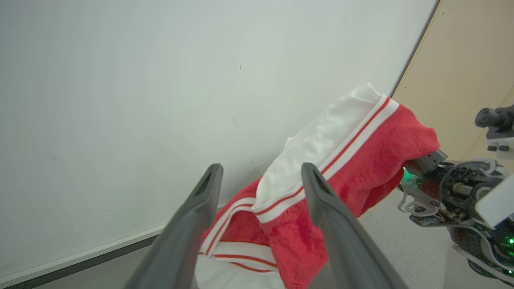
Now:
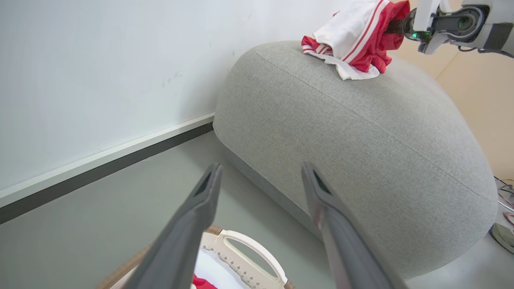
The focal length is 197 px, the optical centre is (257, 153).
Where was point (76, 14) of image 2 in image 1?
[162, 167]
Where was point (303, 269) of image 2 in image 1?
out of view
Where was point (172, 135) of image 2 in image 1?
hidden
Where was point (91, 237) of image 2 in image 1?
out of view
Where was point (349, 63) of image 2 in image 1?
hidden
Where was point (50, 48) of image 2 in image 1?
[147, 183]
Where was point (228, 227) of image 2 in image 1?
out of view
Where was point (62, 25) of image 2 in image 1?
[154, 173]
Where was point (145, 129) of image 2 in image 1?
hidden
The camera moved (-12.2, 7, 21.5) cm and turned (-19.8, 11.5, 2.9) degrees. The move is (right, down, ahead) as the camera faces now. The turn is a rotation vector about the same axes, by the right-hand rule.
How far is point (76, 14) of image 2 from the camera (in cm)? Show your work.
Same point in image 1: (162, 167)
Lens distortion: too large to triangulate
Estimated depth ≈ 24.9 cm
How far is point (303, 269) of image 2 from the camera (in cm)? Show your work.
Same point in image 1: out of view, so can't triangulate
Estimated depth ≈ 43.7 cm
